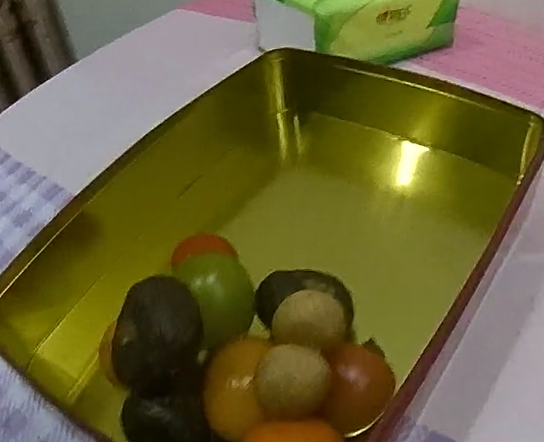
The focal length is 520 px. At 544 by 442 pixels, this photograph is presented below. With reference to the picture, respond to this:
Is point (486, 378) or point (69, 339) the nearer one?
point (486, 378)

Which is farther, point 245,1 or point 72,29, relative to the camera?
point 72,29

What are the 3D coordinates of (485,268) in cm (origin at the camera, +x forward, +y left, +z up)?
(17.2, -7.5, -1.5)

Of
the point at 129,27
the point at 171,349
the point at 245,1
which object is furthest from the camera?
the point at 129,27

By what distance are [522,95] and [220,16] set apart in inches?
12.28

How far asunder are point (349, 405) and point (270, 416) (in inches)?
1.11

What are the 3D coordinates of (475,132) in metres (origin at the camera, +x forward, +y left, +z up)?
(0.271, -0.108, 0.054)

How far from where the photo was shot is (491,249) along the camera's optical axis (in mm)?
177

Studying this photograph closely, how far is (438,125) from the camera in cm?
28.5

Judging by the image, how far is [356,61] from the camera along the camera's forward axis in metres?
0.296

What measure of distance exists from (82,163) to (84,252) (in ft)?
0.396

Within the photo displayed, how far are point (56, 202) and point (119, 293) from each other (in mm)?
105

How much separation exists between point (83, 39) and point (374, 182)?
1.040 m

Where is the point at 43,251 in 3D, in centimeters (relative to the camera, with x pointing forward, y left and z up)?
(22.8, 10.7, -0.8)

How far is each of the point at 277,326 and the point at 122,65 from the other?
1.232 ft

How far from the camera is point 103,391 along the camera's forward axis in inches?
8.46

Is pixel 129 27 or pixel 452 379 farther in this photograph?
pixel 129 27

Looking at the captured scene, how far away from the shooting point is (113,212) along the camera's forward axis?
10.26 inches

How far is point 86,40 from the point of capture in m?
1.085

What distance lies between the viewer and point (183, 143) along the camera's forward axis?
286 mm

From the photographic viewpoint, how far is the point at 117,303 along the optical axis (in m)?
0.250

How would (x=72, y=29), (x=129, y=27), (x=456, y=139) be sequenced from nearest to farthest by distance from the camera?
(x=456, y=139), (x=129, y=27), (x=72, y=29)

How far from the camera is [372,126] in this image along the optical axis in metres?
0.315
